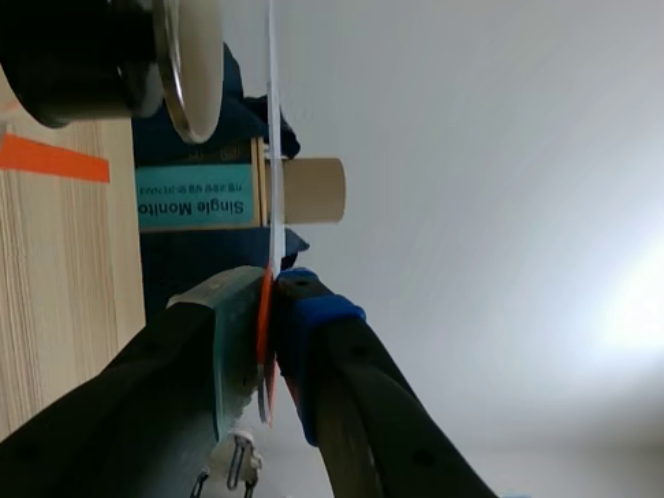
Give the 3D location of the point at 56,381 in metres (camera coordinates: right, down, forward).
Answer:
(-0.179, 0.086, 0.338)

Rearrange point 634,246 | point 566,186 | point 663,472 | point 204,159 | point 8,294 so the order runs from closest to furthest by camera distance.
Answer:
point 8,294 < point 204,159 < point 566,186 < point 634,246 < point 663,472

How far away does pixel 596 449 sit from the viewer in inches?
94.93

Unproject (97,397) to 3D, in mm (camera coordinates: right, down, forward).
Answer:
(-33, 21, 73)

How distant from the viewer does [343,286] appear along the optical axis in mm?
1492

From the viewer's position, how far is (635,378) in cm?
189.5

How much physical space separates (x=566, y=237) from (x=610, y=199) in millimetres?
141

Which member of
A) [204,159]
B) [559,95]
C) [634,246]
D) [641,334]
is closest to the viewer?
[204,159]

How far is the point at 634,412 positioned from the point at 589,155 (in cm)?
144.4

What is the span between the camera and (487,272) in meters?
1.453

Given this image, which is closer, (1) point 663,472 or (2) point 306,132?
(2) point 306,132

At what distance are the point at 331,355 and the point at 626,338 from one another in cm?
188.7

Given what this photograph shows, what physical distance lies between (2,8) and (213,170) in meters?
0.471

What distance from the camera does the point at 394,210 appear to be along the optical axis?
4.177 feet

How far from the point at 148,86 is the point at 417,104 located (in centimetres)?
99.2

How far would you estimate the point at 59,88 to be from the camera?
116 millimetres

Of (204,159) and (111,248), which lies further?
(204,159)

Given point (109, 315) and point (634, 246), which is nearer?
point (109, 315)

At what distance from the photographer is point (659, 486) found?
7.687ft

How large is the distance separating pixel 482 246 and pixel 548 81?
0.462 m

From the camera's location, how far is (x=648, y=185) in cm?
122.4

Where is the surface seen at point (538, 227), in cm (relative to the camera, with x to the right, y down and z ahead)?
(50.6, -5.1, 132.0)

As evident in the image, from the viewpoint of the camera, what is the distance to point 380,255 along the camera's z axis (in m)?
1.395
